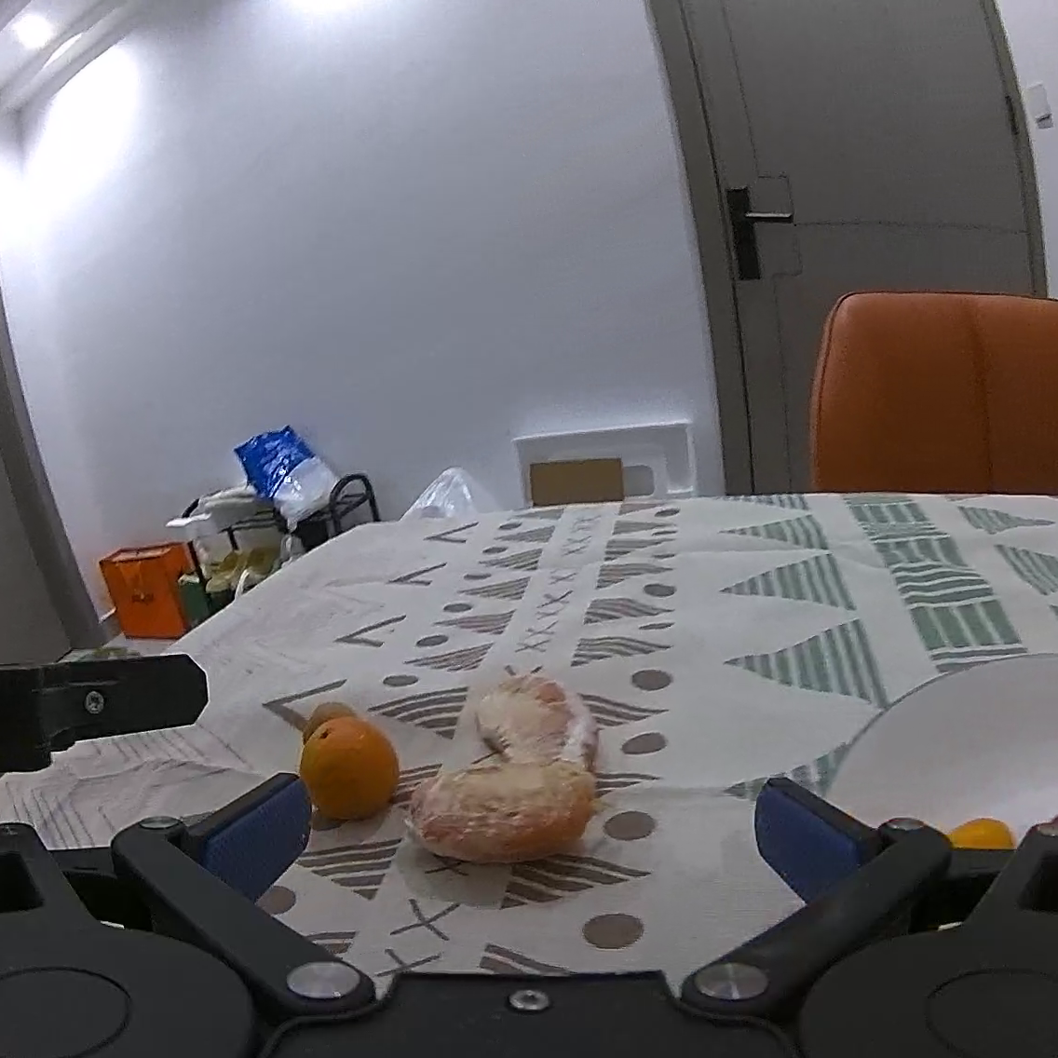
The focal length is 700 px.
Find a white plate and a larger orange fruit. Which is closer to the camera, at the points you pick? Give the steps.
White plate: pixel (1020, 741), depth: about 19.6 cm
Larger orange fruit: pixel (347, 766), depth: about 25.6 cm
Depths: 19.6 < 25.6
Answer: white plate
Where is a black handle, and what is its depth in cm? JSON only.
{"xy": [745, 241], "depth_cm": 139.6}
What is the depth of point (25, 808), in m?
0.291
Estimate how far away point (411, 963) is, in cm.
19.5
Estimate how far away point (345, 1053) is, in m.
0.047
